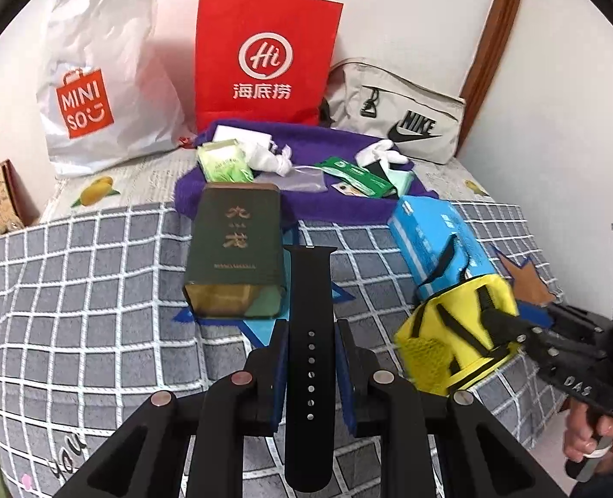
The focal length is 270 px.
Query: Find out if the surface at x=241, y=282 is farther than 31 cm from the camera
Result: No
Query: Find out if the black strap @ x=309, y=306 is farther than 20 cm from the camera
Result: No
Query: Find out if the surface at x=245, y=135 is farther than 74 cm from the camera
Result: No
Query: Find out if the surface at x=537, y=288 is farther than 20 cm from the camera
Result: Yes
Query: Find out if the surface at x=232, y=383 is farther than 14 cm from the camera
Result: No
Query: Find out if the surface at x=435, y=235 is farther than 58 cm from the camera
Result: No
